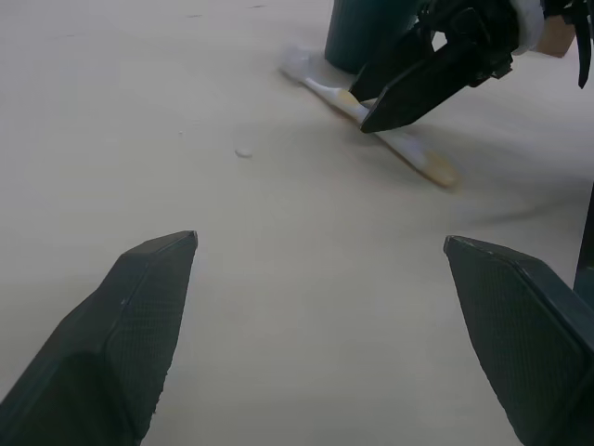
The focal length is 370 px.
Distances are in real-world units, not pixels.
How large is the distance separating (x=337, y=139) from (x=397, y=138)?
3.8cm

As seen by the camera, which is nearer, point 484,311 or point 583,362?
point 583,362

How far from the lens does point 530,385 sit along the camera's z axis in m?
0.066

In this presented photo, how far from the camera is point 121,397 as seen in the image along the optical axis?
2.41 inches

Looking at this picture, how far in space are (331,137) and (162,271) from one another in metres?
0.181

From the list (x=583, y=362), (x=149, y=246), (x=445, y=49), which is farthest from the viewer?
(x=445, y=49)

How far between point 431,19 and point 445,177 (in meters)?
0.094

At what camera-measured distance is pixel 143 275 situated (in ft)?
0.226

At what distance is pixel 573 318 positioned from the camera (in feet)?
0.198

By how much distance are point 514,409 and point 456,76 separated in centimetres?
18.9

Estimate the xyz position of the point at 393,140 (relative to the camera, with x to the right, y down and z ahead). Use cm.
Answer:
(6.2, -5.3, 23.3)

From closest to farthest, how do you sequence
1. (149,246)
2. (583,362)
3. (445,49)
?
(583,362)
(149,246)
(445,49)

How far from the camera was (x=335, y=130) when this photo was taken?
244 mm

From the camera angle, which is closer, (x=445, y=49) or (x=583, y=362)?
(x=583, y=362)

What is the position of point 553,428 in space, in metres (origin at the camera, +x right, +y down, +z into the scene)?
(0.044, 0.035, 0.061)

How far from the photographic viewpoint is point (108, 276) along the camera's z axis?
6.8 centimetres

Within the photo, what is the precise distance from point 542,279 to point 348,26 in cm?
25.6

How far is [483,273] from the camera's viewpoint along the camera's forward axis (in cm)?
8.4

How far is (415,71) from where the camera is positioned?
208 mm

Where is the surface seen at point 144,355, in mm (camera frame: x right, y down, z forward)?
(-29, 25, 68)

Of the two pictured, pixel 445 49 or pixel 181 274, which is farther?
pixel 445 49

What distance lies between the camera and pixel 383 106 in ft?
0.718
